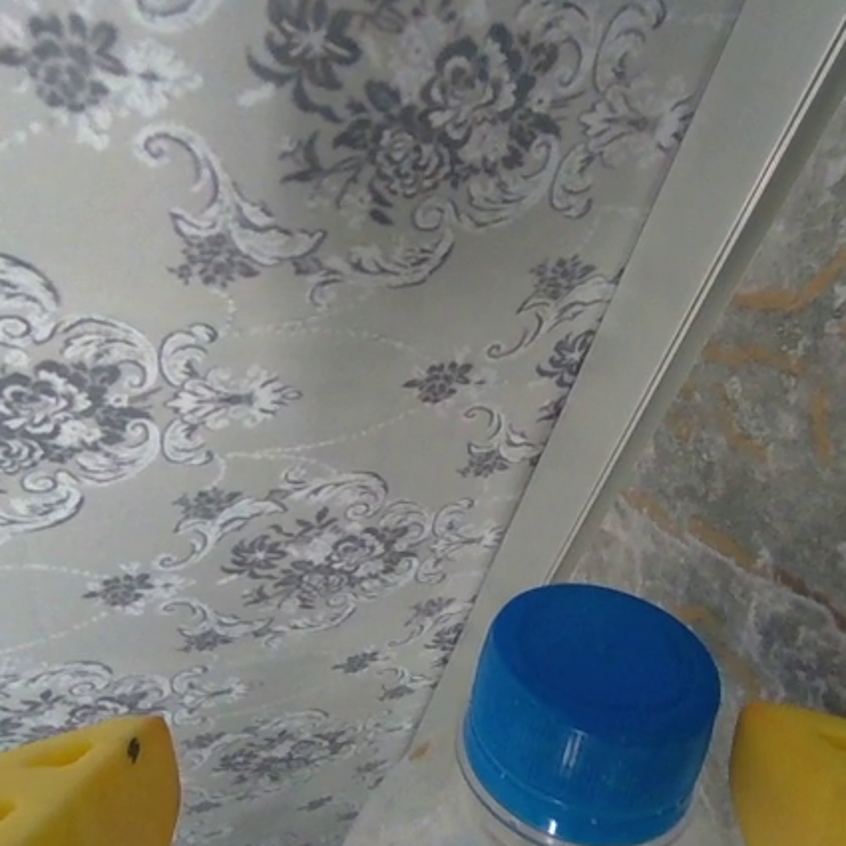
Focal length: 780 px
(1) In this picture, the blue cap is left of the gripper or right? Answer in a sentence.
Solution: To grasp the blue cap, the jaws have to slide right.
(2) how much do we shift the wrist sideways to center the fingers on the blue-capped bottle
Answer in a sentence.
Solution: Measured left/right from the fingertips, the blue-capped bottle sits 1.1 cm right.
(3) Report the blue cap's offset above or below the gripper's aim line in the gripper's frame. Answer in a sentence.
Solution: On the wrist cam picture, the blue cap is away from where the fingers aim, vertically, by 0.9 cm up.
